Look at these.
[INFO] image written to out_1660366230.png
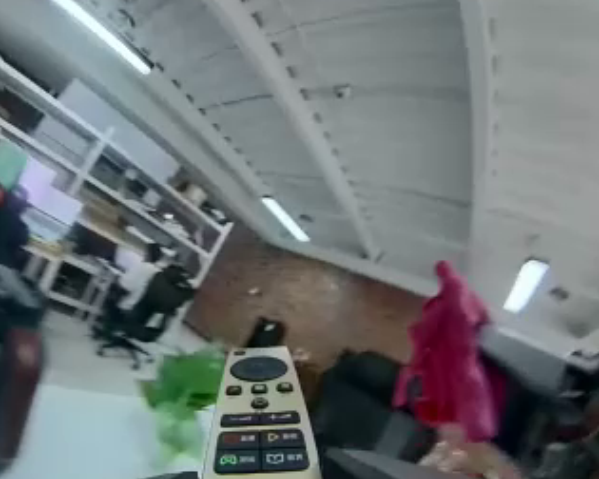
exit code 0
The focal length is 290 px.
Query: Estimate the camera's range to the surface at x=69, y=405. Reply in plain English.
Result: It's about 33 centimeters away.
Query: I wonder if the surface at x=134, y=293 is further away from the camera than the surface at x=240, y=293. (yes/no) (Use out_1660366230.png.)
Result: no
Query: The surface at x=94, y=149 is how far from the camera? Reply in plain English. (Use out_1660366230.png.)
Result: Somewhere near 246 centimeters.
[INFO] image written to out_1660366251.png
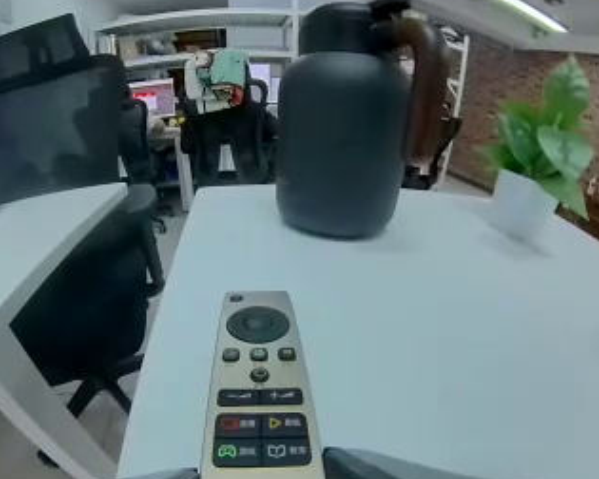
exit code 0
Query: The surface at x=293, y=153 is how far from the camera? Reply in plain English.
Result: Somewhere near 29 centimeters.
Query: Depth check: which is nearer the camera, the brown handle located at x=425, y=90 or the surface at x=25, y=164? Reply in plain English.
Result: The brown handle located at x=425, y=90 sits closer.
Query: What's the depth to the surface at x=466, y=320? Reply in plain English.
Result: Close to 19 centimeters.
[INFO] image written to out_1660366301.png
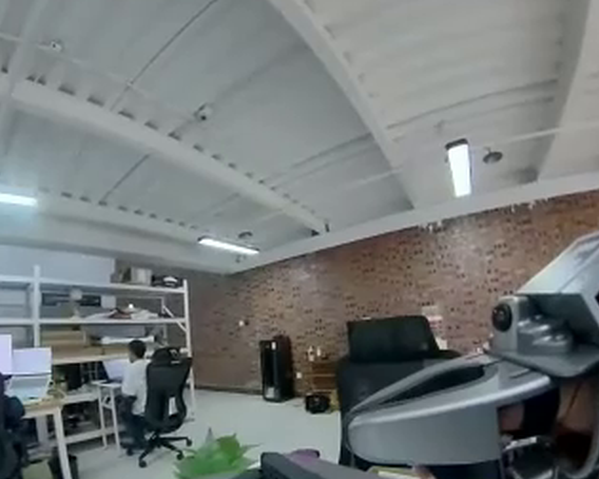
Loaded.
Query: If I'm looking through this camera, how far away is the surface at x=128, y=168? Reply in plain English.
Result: Maybe 267 centimeters.
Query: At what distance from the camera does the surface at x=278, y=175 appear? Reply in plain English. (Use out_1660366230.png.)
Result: Depth: 413 centimeters.
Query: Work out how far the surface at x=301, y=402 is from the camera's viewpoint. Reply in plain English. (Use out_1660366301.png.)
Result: It's 402 centimeters away.
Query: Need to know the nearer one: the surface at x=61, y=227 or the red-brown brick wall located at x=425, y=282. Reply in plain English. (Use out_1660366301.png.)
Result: Going with the surface at x=61, y=227.
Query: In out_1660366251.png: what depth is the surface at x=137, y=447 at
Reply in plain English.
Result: 9 centimeters or so.
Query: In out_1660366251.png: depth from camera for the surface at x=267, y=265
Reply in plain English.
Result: The camera is 24 centimeters from the surface at x=267, y=265.
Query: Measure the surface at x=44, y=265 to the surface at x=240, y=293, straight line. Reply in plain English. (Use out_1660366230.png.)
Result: Roughly 353 centimeters.
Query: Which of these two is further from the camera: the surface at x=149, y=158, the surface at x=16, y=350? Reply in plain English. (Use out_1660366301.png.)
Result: Probably the surface at x=149, y=158.
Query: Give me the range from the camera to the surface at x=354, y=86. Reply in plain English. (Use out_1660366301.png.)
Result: Close to 204 centimeters.
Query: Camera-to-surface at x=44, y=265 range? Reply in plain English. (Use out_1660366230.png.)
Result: It's 242 centimeters away.
